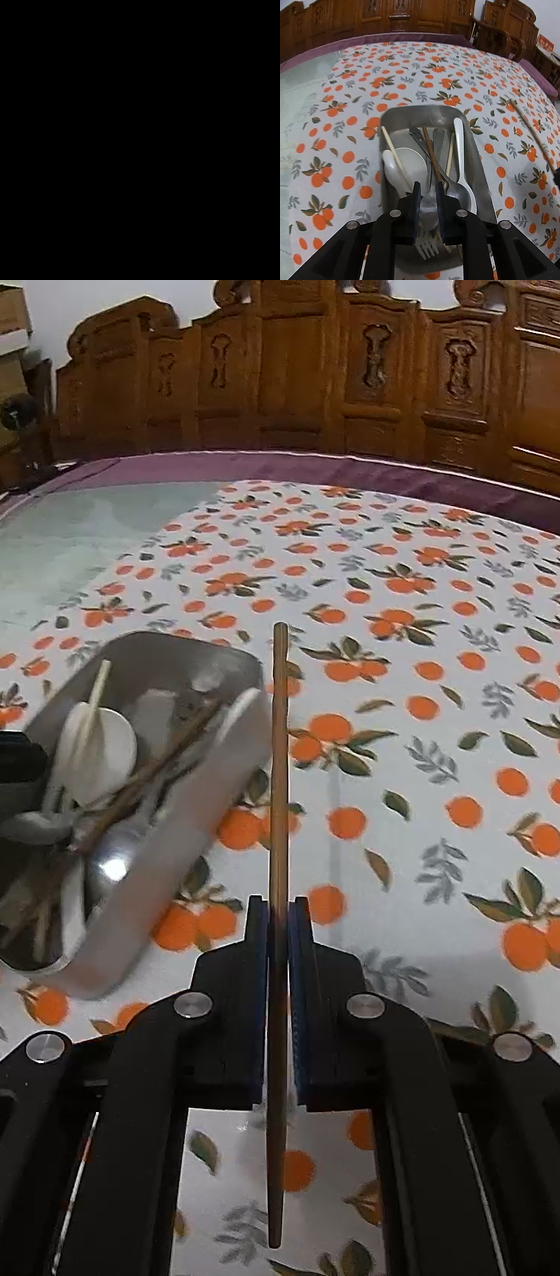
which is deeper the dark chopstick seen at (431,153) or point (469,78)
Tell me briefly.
My answer is point (469,78).
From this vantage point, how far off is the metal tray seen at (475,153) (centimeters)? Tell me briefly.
17.6 cm, roughly.
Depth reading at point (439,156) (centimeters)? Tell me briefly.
About 21.9 cm from the camera.
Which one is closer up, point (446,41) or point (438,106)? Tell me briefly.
Point (438,106) is closer to the camera.
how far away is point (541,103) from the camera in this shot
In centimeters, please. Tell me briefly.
37.2 cm or so.
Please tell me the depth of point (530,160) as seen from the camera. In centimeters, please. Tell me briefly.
The depth is 23.5 cm.
